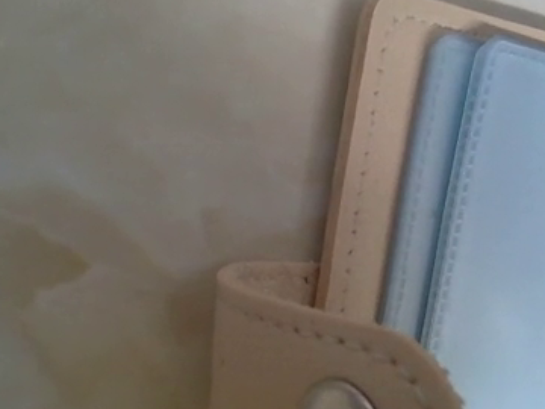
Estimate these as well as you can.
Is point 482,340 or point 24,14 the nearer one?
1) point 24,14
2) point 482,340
1)

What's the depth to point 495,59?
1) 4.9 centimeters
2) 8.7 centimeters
2)

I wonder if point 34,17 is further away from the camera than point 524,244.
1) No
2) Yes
1)

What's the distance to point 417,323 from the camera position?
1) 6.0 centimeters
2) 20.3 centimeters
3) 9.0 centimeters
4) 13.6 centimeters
3)

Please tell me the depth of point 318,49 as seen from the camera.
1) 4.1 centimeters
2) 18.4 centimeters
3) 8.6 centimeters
3)

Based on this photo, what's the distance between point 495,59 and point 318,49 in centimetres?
2.7 centimeters

